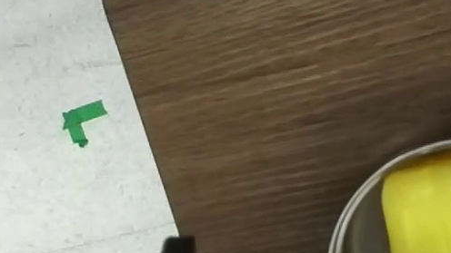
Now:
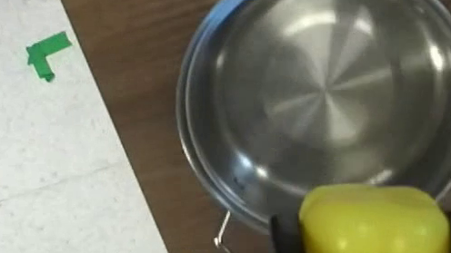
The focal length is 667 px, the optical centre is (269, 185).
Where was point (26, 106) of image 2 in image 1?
[58, 168]
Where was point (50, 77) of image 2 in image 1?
[83, 143]
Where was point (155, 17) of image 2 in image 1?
[242, 202]
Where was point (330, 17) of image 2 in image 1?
hidden
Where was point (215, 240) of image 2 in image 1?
out of view
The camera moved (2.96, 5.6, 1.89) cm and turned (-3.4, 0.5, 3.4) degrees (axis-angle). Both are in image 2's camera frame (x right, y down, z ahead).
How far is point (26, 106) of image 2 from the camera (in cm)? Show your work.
In image 1: (58, 168)
Lens distortion: small
Corrected for the turn = (58, 168) rotated by (3.4, -0.5, -3.4) degrees = (49, 141)
Parallax in y = 141 - 106 = 35 px
Pixels from centre = 141 - 185 = -44 px
Depth = (focal length * move down - pixels from centre * move ahead) / parallax = (667 * 5.6 - (-44) * 1.89) / 35 = (3735.2 - (-83.16)) / 35 = 3818.36 / 35 = 109.1 cm
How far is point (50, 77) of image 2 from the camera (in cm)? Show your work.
In image 1: (83, 143)
Lens distortion: small
Corrected for the turn = (83, 143) rotated by (3.4, -0.5, -3.4) degrees = (72, 114)
Parallax in y = 114 - 77 = 37 px
Pixels from centre = 114 - 185 = -71 px
Depth = (focal length * move down - pixels from centre * move ahead) / parallax = (667 * 5.6 - (-71) * 1.89) / 37 = (3735.2 - (-134.19)) / 37 = 3869.39 / 37 = 104.6 cm
